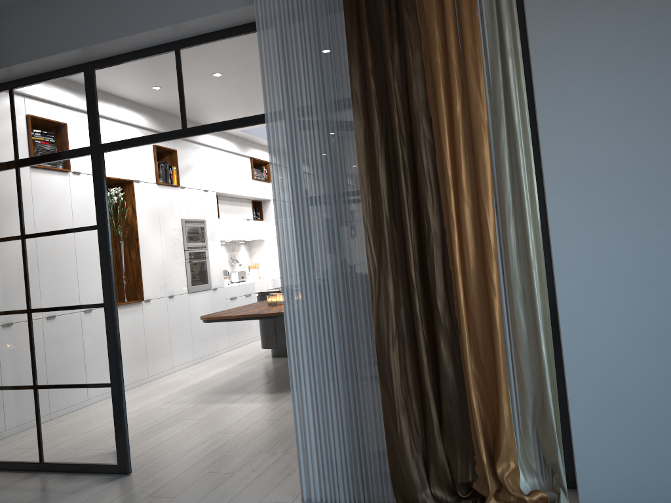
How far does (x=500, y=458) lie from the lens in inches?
103

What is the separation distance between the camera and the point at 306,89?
3.09 metres

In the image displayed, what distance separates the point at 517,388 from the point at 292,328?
117 centimetres

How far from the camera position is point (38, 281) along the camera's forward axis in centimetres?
398

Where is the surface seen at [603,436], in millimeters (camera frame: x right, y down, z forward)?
(1229, 917, 2660)

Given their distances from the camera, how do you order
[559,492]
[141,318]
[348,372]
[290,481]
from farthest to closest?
[141,318], [290,481], [348,372], [559,492]

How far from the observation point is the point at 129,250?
6.89m

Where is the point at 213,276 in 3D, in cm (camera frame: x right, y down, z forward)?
(-177, 58, 845)

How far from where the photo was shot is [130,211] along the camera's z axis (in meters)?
6.88

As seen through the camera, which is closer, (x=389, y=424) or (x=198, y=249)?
(x=389, y=424)

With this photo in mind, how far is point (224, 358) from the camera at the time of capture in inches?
315

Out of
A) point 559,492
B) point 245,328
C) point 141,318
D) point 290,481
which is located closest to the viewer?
point 559,492

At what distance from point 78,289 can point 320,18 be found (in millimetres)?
2368

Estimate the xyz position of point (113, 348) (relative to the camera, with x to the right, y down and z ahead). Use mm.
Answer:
(-1444, 726, 3770)

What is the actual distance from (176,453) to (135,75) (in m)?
2.58

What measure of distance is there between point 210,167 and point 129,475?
5590 mm

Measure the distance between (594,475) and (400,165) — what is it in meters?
1.69

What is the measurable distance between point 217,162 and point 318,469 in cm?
652

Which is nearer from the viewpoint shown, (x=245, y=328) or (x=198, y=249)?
(x=198, y=249)

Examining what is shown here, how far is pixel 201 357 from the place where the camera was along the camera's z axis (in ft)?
26.0

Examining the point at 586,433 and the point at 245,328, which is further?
the point at 245,328

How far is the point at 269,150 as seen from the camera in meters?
3.15

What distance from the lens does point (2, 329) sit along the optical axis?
13.4 feet
